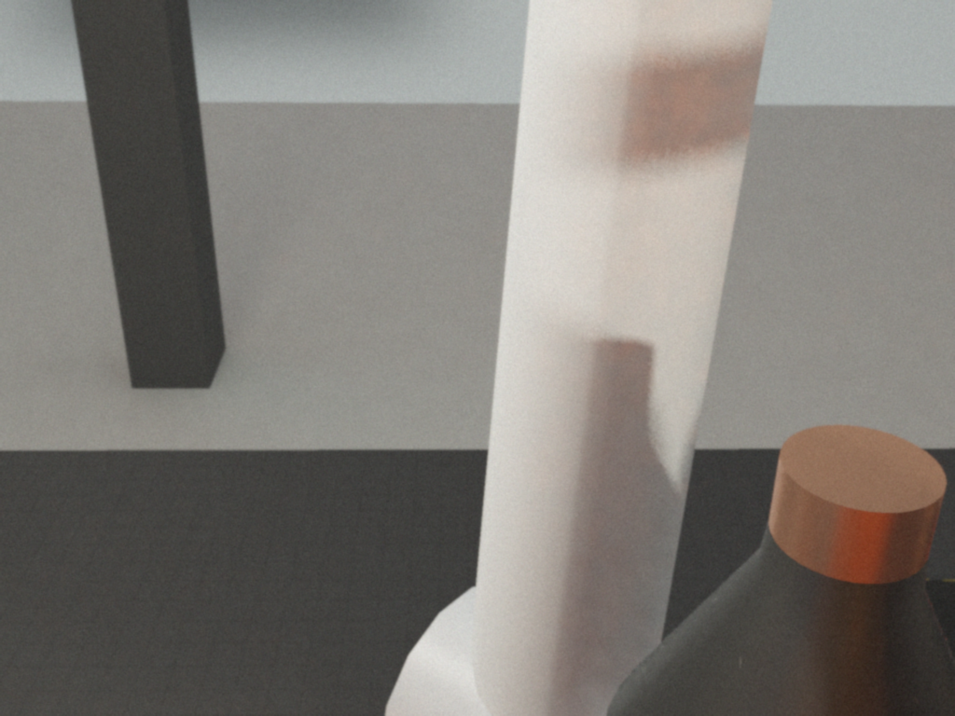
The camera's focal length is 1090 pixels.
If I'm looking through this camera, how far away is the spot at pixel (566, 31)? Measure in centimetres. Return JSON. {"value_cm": 30}
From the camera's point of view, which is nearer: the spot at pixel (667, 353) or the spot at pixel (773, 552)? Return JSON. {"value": "spot at pixel (773, 552)"}
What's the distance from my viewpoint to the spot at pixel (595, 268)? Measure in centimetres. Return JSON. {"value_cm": 31}
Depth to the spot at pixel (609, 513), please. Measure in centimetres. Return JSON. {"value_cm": 34}
